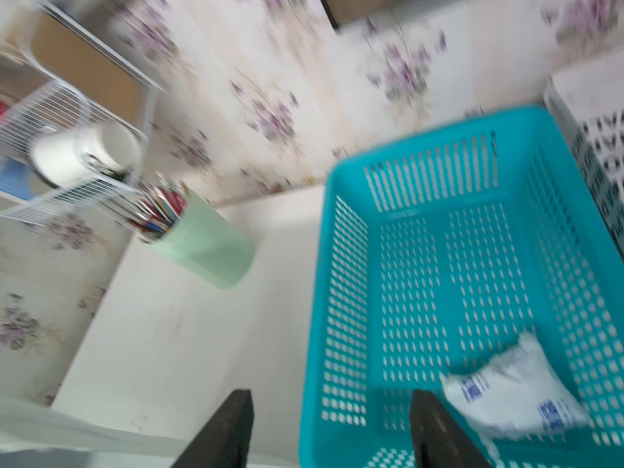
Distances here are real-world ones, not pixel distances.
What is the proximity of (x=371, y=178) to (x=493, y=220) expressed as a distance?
0.168 m

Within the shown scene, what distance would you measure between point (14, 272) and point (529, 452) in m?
0.908

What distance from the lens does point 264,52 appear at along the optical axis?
0.446 metres

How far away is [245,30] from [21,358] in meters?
0.747

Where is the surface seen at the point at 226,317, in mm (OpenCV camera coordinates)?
(-146, 133, 511)

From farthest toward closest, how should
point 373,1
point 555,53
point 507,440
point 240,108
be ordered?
1. point 240,108
2. point 555,53
3. point 373,1
4. point 507,440

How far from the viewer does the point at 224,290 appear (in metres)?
0.546

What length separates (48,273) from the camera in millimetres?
689

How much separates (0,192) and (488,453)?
2.385 feet

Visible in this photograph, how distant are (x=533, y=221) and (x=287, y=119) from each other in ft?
1.324

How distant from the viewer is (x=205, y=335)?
51.3 cm

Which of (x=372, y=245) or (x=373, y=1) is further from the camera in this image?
(x=372, y=245)

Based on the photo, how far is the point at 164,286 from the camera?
634 mm

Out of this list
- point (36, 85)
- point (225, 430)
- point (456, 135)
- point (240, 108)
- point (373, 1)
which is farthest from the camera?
point (240, 108)

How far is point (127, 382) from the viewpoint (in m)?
0.546

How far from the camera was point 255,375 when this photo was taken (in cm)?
43.0

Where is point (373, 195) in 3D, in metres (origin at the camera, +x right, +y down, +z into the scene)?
(0.091, -0.053, 0.426)

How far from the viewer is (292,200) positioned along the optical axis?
578 millimetres

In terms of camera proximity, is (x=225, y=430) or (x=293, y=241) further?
(x=293, y=241)

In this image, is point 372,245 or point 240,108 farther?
point 240,108

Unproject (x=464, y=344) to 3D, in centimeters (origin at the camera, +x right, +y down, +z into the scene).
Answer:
(17.4, 11.6, 32.2)

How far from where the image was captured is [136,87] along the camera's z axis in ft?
1.536

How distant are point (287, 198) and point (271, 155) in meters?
0.092
